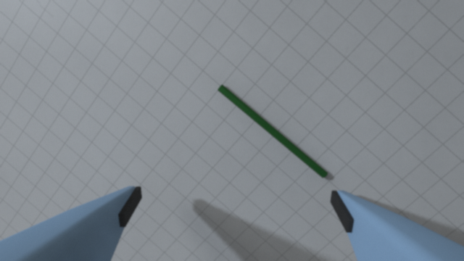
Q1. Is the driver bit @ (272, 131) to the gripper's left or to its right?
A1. right

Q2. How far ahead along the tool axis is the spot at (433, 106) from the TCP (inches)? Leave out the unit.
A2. 0.2

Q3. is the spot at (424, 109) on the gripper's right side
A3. yes

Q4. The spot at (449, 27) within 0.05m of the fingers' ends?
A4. no

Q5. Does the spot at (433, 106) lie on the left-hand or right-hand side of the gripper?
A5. right

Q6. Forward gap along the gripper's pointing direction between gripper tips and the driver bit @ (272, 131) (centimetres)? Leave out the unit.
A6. 0.9

